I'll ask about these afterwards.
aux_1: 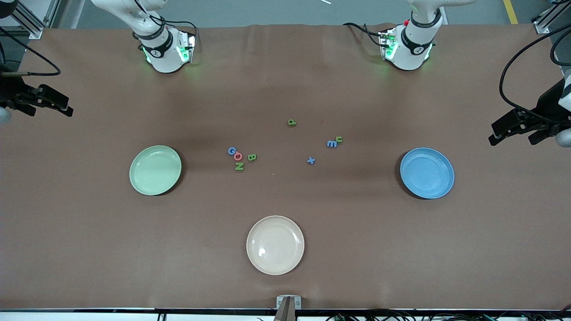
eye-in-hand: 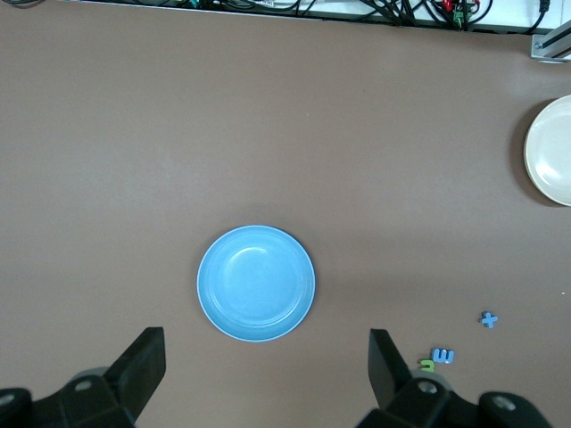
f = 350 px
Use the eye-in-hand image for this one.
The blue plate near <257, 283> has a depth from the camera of 0.606 m.
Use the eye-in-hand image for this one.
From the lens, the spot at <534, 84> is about 0.623 m away.
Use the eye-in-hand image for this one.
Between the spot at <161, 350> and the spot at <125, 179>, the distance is 0.516 m.
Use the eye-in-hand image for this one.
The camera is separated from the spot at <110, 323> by 0.602 m.
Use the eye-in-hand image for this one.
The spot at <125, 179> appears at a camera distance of 0.596 m.
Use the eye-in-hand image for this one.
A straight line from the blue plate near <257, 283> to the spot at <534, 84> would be 0.615 m long.
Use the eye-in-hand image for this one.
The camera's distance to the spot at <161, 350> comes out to 0.149 m.
